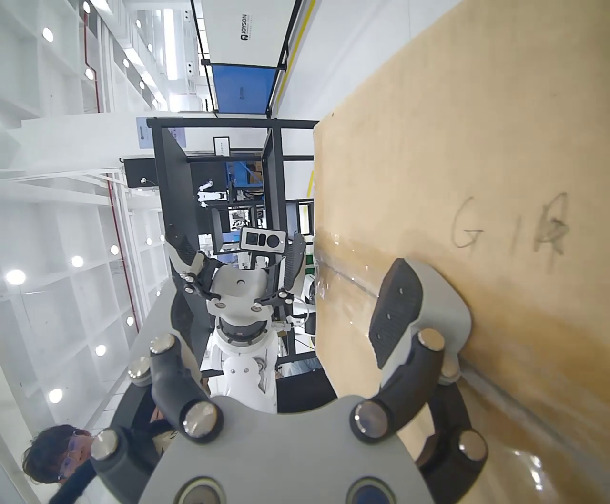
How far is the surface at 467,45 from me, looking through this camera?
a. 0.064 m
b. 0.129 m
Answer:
a.
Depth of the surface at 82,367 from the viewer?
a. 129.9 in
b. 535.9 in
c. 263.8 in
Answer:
a.
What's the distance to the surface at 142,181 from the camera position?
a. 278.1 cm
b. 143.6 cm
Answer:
a.
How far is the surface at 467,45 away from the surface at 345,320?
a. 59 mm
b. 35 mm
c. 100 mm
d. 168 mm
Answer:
d.
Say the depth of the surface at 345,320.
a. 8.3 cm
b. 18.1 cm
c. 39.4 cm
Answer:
b.
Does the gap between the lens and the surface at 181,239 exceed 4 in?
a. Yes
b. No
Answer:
a.
